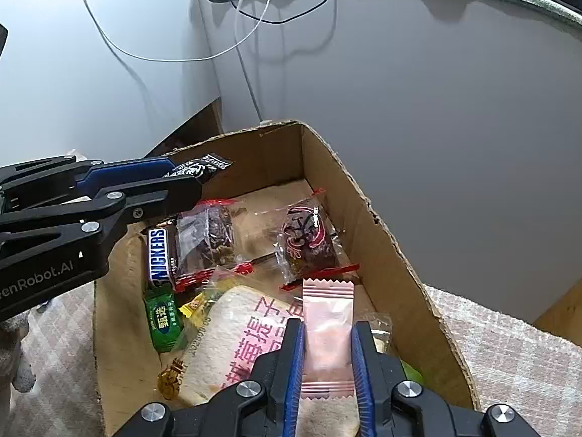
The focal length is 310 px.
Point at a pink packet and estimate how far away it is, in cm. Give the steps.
Pixel: (326, 299)
Endpoints: (327, 279), (327, 396)
Span in the image = 396 - 279 = 117 px
Physical span ≈ 4.9 cm
Depth = focal length × physical span / span in the image = 310 × 4.9 / 117 = 13.0 cm
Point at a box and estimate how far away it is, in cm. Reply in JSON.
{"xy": [287, 156], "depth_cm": 25.8}
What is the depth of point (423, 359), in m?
0.152
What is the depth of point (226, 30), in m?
0.509
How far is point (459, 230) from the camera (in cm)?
63.3
